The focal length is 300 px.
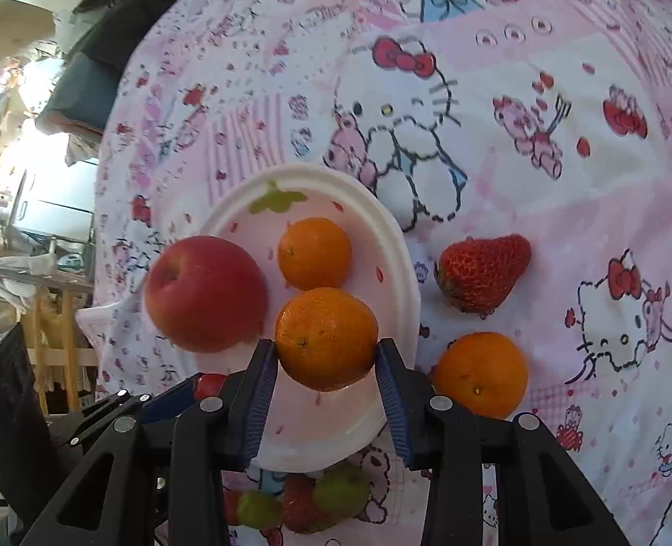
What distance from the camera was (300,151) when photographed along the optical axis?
196 mm

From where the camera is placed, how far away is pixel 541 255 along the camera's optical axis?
119 millimetres

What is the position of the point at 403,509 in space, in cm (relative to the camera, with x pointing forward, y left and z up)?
(13.0, -4.0, -13.5)

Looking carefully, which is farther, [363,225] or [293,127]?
[293,127]

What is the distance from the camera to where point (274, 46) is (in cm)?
23.1

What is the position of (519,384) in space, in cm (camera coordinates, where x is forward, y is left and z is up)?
(10.1, -7.5, -4.5)

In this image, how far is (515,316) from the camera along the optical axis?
124mm

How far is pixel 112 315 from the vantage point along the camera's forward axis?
260 millimetres

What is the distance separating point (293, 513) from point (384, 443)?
0.237ft

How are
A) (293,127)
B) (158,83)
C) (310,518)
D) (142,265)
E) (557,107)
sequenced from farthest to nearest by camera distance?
(158,83) → (142,265) → (293,127) → (310,518) → (557,107)

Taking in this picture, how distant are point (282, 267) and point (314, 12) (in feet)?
0.854

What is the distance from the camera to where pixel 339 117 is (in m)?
0.173

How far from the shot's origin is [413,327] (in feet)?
0.439

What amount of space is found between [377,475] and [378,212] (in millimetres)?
147

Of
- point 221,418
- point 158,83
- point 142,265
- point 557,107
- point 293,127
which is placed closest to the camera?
point 221,418

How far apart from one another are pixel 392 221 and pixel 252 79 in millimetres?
208

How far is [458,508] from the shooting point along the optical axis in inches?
1.68

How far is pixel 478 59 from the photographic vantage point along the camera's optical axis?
13.2cm

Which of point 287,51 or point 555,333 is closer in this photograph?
point 555,333

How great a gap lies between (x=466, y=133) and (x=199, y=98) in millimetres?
295

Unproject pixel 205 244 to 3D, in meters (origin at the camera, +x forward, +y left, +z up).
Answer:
(0.176, 0.082, 0.018)

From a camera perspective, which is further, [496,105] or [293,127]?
[293,127]
